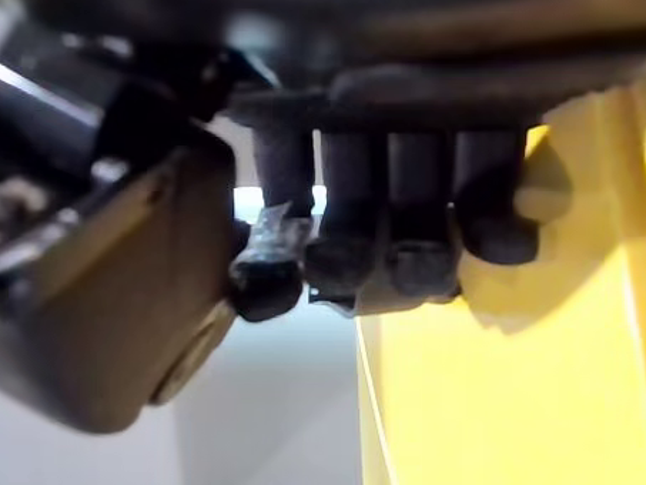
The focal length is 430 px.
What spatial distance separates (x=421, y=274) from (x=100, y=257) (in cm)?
6.5

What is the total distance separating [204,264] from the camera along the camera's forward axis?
77mm

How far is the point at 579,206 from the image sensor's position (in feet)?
0.286

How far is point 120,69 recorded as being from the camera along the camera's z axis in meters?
0.055

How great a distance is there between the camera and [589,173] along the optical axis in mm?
83

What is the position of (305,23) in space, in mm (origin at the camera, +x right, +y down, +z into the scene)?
(-2, -25, 49)

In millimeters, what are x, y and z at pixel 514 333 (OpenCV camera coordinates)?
(54, 26, 121)

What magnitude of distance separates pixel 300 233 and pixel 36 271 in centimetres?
6.1

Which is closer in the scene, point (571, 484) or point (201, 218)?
point (201, 218)

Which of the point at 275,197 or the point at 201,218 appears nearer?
the point at 201,218

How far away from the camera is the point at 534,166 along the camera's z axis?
3.79 inches

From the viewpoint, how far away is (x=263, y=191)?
11.2 cm

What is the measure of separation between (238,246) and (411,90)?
5.0 cm

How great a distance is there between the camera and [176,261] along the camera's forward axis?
0.069 m

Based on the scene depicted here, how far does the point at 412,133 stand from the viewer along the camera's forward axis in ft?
0.291

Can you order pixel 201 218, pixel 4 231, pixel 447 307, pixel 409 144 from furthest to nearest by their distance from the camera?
pixel 447 307 > pixel 409 144 > pixel 201 218 > pixel 4 231

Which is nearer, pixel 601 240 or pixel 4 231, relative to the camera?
pixel 4 231

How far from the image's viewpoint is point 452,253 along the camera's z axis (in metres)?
0.096

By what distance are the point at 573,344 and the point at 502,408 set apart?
4.6cm

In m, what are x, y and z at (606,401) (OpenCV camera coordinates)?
(0.056, 0.031, 0.085)

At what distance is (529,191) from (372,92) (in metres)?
0.056

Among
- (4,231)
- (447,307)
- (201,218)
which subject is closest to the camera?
(4,231)

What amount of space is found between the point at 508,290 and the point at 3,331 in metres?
0.113
